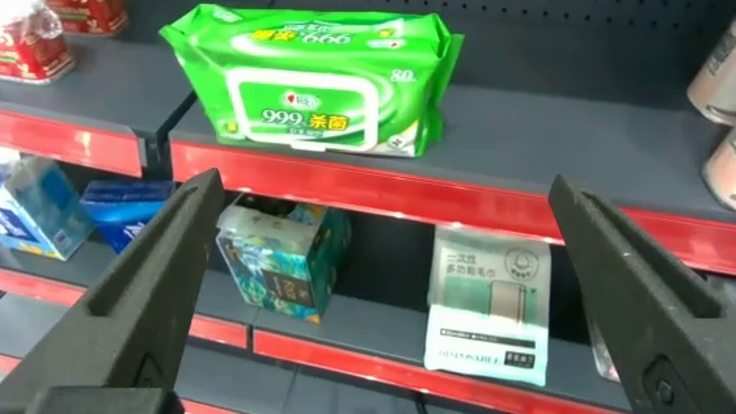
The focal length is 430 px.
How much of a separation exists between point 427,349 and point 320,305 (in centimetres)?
16.8

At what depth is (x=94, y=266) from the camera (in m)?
0.720

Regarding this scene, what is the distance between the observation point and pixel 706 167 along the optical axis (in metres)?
0.356

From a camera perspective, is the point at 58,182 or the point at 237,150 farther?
the point at 58,182

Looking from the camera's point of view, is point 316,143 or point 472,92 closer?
point 316,143

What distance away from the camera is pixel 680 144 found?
1.274ft

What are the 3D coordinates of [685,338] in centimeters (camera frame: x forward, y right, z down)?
(7.6, 5.5, 2.3)

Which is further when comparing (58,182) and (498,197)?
(58,182)

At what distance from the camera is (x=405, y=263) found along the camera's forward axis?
76.3 centimetres

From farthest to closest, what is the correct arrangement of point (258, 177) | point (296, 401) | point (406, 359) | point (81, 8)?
point (296, 401) > point (406, 359) > point (81, 8) > point (258, 177)

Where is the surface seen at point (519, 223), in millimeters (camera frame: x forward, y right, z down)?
(353, 122, 13)

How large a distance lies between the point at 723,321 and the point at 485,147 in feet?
1.011

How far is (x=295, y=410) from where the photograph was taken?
3.085 feet

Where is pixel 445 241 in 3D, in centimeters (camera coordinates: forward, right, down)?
(67.7, 12.0, 5.4)

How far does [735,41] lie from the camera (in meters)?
0.372

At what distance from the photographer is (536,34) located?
1.670 ft

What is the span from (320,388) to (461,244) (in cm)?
51.4

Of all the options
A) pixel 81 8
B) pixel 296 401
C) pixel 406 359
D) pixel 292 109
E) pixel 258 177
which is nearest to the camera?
pixel 292 109

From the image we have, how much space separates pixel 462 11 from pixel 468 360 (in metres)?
0.466

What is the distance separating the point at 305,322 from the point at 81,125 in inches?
16.13

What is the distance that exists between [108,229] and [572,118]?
0.663m

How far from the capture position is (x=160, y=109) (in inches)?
15.68

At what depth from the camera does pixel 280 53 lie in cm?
29.5
